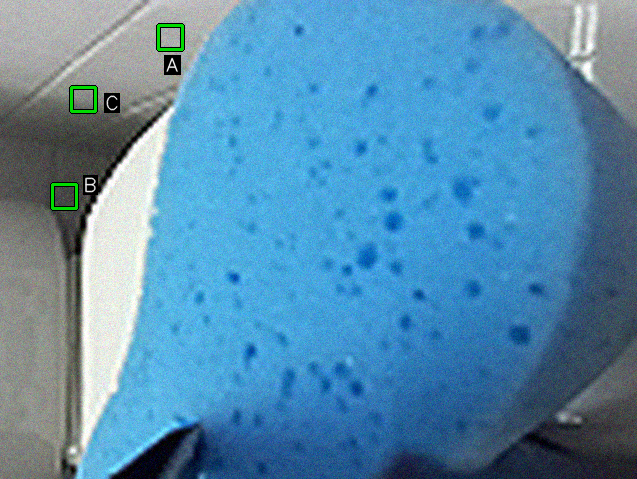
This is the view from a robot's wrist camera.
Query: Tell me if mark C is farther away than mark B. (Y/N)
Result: N
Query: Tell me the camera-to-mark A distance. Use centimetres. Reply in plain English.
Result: Mark A sits 28.1 cm from the camera.
